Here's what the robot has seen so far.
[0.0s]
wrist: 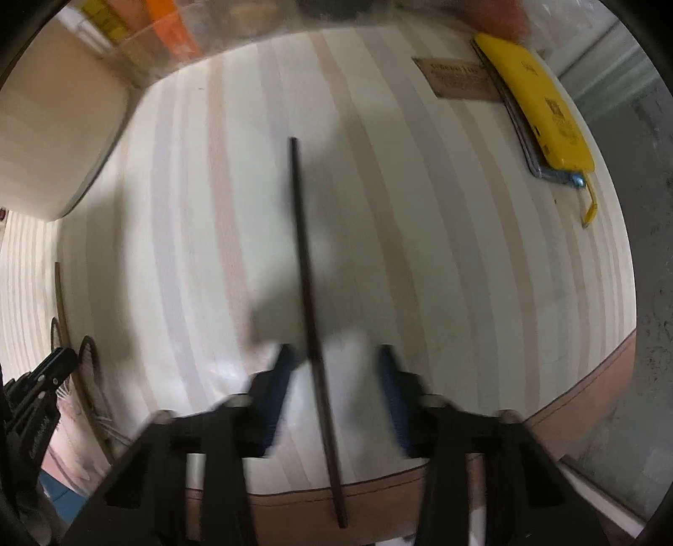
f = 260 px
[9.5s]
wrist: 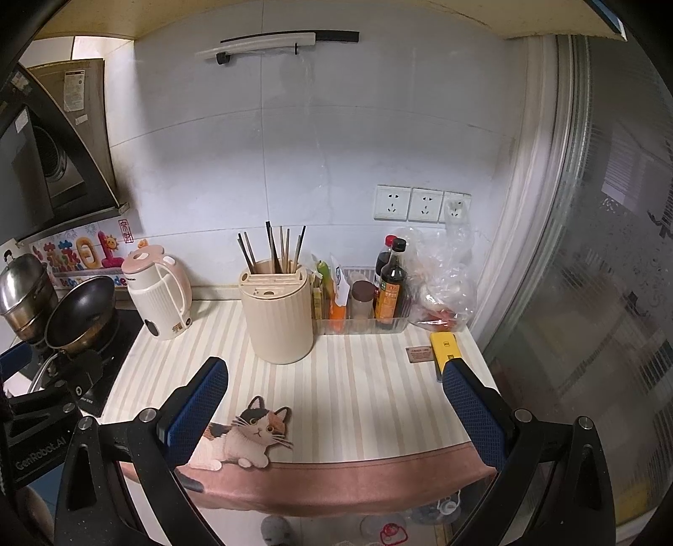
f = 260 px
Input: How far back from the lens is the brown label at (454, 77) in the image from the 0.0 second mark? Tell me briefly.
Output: 15.2cm, roughly.
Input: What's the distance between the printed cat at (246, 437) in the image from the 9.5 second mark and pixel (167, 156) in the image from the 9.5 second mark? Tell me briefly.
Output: 61.3cm or so.
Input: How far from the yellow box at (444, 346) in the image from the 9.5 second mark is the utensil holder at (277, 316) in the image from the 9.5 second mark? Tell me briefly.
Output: About 39.2cm.
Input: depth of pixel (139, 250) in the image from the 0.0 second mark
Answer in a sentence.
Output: Its depth is about 14.2cm.
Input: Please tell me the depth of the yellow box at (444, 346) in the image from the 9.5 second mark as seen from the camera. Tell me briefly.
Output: 57.6cm.
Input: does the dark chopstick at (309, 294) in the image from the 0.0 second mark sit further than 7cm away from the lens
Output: yes
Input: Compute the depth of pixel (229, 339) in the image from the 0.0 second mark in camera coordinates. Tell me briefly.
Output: Maybe 14.2cm.
